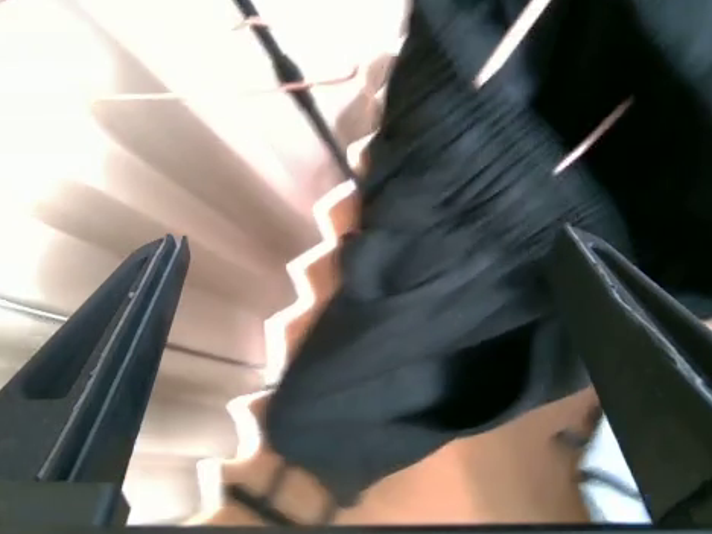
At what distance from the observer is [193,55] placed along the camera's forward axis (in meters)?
0.885

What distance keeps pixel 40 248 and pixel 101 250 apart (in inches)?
5.12

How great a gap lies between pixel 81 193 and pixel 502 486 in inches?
42.65

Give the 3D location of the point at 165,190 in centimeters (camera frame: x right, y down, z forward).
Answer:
(-36.9, -14.7, 94.7)

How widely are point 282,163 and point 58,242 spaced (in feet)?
2.010

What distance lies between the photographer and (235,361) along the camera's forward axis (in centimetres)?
128.4

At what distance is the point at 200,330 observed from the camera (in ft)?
3.784

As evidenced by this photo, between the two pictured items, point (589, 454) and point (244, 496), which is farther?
point (244, 496)

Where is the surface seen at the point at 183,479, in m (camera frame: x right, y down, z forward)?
(-0.437, 0.541, 1.231)

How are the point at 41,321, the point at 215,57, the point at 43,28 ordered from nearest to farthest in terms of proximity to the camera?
the point at 43,28 < the point at 41,321 < the point at 215,57

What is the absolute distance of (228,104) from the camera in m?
1.008

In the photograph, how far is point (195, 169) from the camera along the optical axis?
1006 millimetres

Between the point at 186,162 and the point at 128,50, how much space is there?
25.1 centimetres

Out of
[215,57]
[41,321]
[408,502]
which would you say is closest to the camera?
[41,321]

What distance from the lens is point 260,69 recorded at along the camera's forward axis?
1055 millimetres

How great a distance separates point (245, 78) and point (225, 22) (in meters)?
0.142

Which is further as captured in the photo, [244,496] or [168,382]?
[244,496]

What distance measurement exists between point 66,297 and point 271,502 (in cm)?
82.6

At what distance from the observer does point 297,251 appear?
1.485 meters

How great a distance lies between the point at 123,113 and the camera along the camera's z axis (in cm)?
81.0

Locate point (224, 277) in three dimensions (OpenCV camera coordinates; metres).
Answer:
(-0.313, 0.026, 1.173)

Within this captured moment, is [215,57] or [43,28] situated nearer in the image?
[43,28]

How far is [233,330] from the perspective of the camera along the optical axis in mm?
1281
